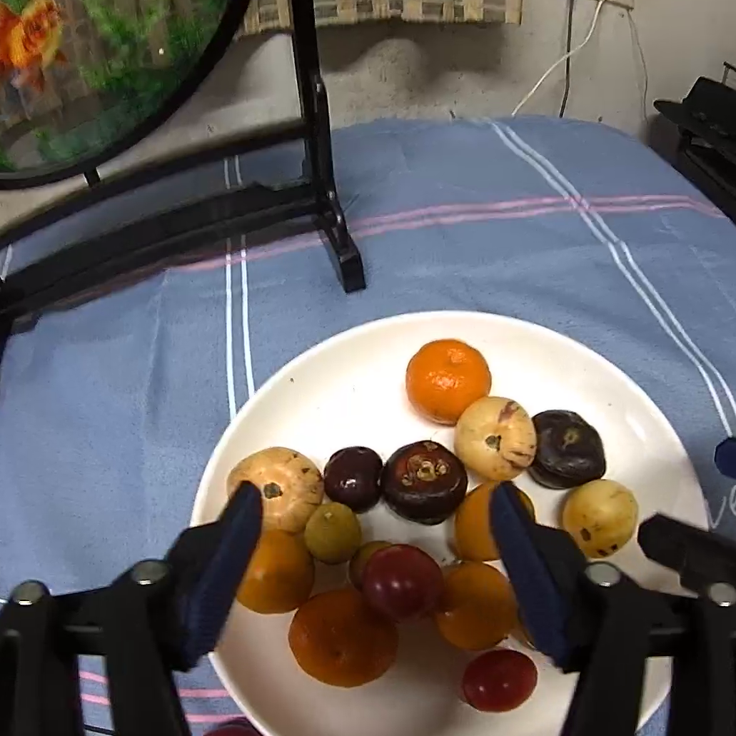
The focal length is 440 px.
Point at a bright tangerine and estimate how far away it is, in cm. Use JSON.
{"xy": [447, 380], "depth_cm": 21.7}
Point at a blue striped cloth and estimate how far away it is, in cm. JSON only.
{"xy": [517, 228], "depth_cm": 33.4}
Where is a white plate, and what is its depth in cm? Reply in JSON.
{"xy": [517, 350], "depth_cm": 24.7}
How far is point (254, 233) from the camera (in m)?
0.37
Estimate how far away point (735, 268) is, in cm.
30.4
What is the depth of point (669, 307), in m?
0.28
